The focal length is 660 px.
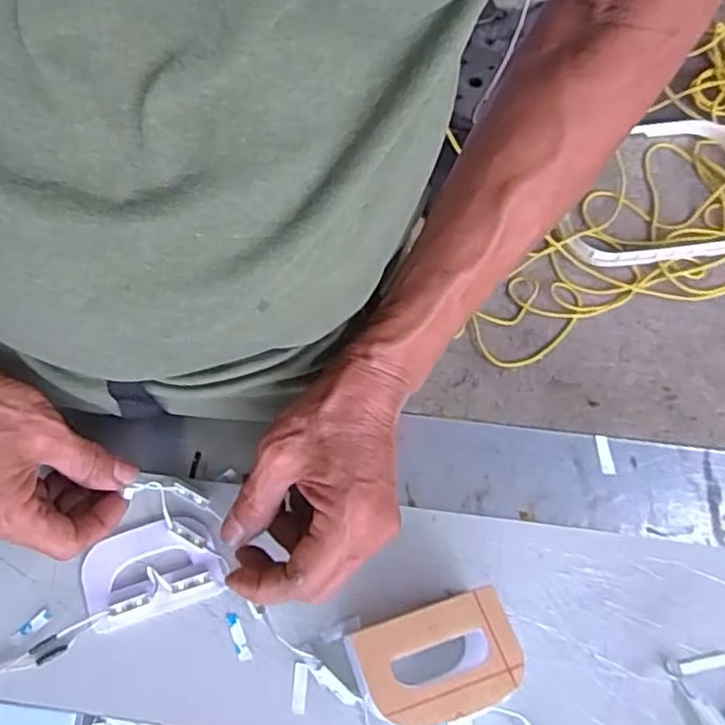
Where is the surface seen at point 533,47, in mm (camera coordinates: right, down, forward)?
(86, -167, 368)

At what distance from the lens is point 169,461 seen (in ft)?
1.453

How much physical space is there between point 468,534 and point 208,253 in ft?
0.862

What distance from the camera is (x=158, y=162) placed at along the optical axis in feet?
0.751

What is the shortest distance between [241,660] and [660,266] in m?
1.327

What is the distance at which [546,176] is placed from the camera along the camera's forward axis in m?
0.352

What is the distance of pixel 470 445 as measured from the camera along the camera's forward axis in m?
0.457

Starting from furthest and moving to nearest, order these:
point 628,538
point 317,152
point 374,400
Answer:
1. point 628,538
2. point 374,400
3. point 317,152

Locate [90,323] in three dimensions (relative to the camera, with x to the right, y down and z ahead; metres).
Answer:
(-0.119, -0.017, 0.268)

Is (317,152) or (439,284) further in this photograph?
(439,284)

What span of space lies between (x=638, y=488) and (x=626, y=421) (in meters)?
0.935

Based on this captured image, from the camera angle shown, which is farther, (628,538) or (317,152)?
(628,538)

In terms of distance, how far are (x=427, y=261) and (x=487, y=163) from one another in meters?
0.059

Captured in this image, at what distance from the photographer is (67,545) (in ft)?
1.077

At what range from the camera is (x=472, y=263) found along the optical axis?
1.178ft

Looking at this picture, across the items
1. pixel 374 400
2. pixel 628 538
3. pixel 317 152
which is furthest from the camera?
pixel 628 538

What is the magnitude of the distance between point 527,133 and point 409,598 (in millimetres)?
267

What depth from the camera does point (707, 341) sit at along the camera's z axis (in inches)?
56.54

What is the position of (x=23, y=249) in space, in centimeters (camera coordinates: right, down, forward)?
(-13.4, -4.5, 23.7)

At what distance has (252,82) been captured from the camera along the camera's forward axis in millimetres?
234

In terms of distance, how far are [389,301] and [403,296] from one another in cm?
1.1

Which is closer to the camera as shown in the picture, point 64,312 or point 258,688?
point 64,312

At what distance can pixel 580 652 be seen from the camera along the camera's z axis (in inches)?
16.23
